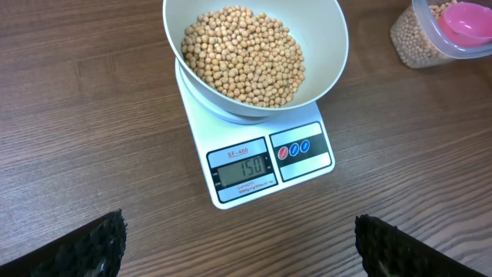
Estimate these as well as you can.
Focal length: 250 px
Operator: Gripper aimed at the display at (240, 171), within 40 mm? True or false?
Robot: False.
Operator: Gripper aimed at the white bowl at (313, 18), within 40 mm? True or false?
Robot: False.
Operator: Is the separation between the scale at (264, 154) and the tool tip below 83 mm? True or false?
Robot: False.
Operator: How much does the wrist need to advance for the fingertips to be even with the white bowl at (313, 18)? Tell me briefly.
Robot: I'd say 222 mm.
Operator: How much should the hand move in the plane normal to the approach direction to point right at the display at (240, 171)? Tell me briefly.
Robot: Go 6 mm left and 76 mm down.
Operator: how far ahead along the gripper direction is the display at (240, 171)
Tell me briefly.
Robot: The display at (240, 171) is 153 mm ahead.
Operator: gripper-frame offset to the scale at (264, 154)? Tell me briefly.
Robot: Move 19 mm right, 64 mm down and 169 mm forward.
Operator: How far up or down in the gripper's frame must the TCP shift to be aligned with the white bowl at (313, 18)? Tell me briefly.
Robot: Move 72 mm up.
